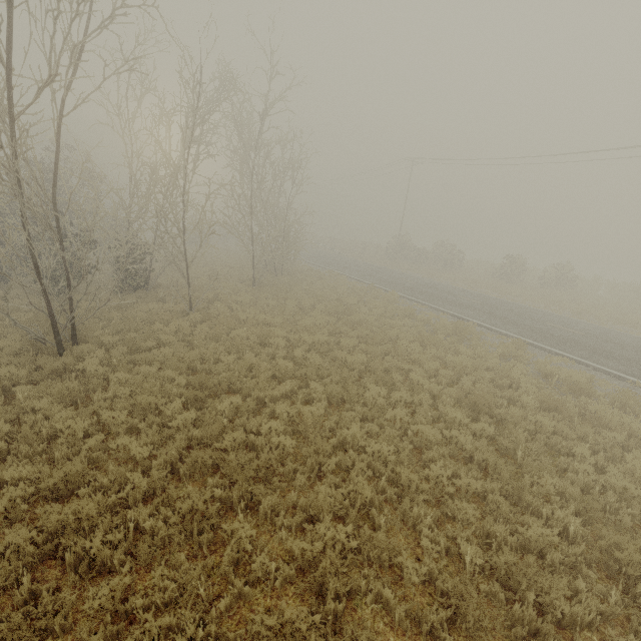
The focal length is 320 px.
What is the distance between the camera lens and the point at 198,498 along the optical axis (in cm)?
491

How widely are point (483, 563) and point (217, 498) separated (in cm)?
426

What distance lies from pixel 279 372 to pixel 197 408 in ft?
8.30

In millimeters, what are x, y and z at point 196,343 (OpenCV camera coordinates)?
(-4384, 799, 11359)

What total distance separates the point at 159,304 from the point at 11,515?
1089cm

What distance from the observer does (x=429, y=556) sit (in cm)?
489

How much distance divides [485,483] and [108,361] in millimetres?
10407

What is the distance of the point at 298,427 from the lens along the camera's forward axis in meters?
7.39

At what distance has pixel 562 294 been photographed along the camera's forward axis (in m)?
24.7

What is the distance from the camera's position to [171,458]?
6.06 m

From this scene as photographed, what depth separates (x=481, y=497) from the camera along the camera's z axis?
6055mm

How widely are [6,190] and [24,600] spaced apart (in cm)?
1889

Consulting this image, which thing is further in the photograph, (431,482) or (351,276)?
(351,276)

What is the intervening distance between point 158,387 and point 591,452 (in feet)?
35.0

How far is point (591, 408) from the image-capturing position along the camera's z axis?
28.7ft

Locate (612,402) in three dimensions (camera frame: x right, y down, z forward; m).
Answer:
(8.59, 2.40, 9.43)

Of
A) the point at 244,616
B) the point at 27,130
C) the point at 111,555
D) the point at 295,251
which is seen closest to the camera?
the point at 244,616

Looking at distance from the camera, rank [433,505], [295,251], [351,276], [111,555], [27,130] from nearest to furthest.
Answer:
[111,555]
[433,505]
[27,130]
[295,251]
[351,276]

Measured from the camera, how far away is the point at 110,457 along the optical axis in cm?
637

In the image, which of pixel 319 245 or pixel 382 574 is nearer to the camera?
pixel 382 574

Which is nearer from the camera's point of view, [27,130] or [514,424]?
[514,424]

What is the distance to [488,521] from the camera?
207 inches
